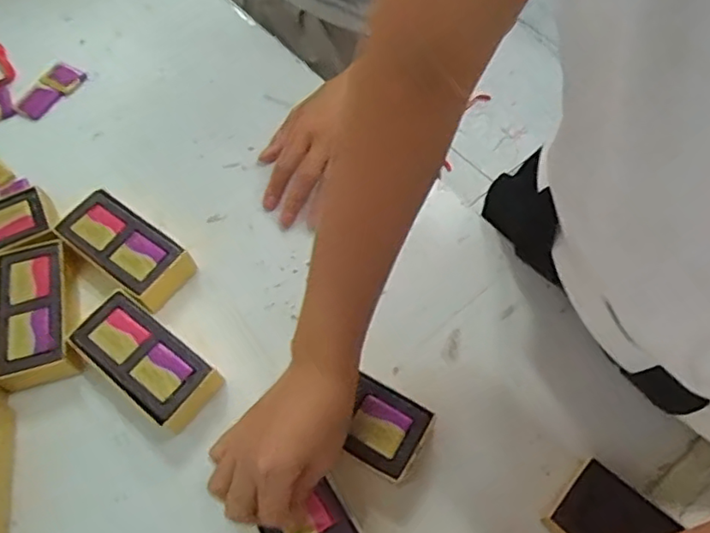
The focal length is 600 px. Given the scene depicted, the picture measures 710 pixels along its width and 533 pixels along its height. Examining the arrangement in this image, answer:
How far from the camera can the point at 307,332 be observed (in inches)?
15.36

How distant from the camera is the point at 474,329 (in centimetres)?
48.8

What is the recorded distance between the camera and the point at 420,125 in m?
0.341

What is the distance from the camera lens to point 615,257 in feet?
0.968

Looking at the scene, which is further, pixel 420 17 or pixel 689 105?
pixel 420 17

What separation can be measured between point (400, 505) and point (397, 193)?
0.226 meters

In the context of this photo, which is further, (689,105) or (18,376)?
(18,376)

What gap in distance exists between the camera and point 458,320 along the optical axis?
49.2cm

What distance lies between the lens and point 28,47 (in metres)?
0.680

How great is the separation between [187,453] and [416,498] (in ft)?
0.571

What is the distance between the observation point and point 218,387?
477 millimetres

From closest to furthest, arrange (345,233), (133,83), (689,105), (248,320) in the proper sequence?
(689,105) < (345,233) < (248,320) < (133,83)

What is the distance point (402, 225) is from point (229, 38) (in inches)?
16.24

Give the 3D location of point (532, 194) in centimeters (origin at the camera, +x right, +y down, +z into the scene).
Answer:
(14.2, -5.7, 47.3)

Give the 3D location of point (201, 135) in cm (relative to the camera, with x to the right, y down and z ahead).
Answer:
(-15.1, -12.9, 60.5)

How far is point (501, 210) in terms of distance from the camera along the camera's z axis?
0.511 m

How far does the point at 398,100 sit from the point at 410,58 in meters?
0.024

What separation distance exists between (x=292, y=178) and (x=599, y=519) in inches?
14.33

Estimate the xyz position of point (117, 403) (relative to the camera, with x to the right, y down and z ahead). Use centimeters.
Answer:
(-18.4, 10.6, 47.9)

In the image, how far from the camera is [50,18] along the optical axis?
701 mm

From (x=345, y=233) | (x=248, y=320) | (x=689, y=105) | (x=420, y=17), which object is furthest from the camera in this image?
(x=248, y=320)

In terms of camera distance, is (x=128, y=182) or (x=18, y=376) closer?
(x=18, y=376)

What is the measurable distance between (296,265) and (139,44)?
337 mm
